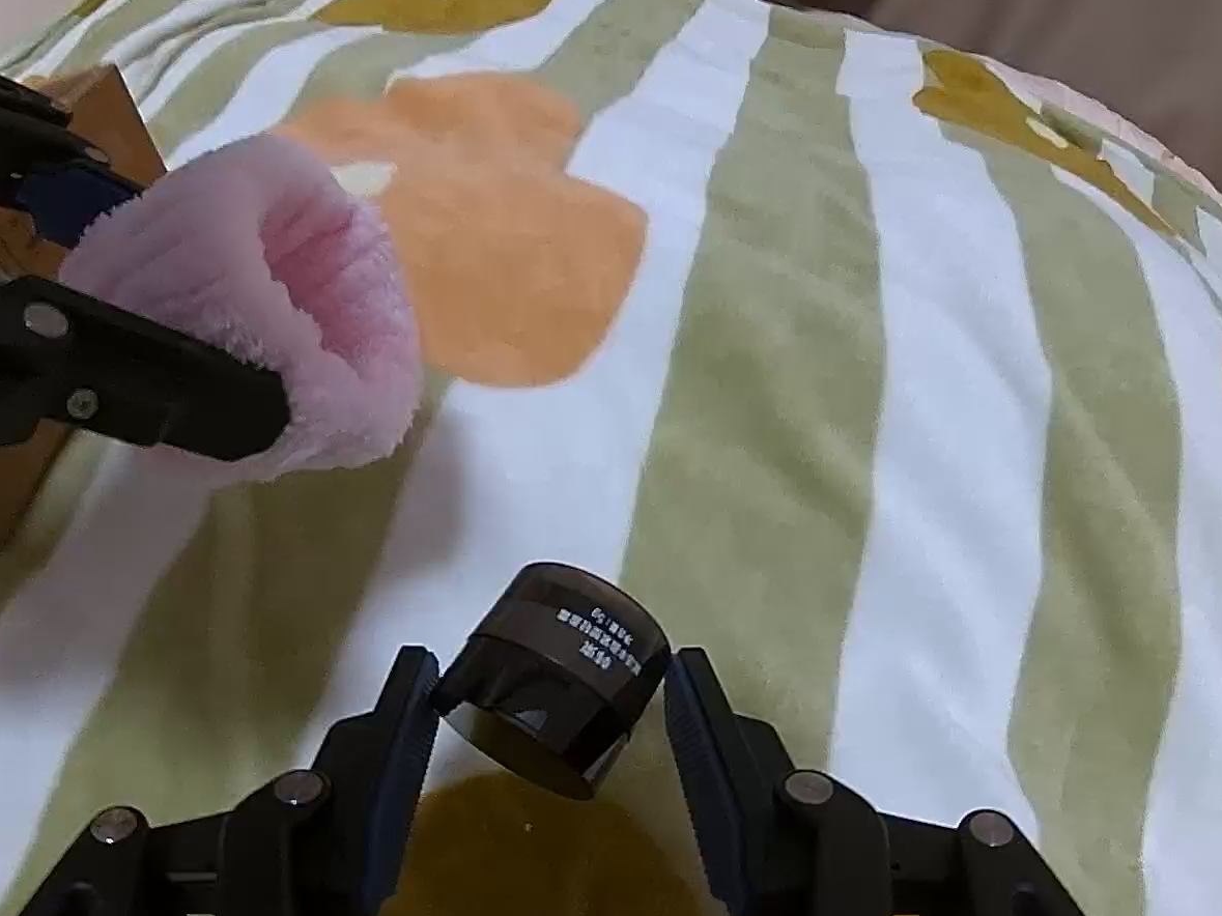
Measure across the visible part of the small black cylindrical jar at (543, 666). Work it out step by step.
Actual size: about 3.3 cm
Opposite edges: (479, 625), (635, 725)
Apparent size = sqrt((635 - 479)^2 + (725 - 625)^2) = 185 px
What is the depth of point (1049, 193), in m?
0.209
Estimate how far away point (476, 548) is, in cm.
17.9
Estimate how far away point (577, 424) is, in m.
0.196
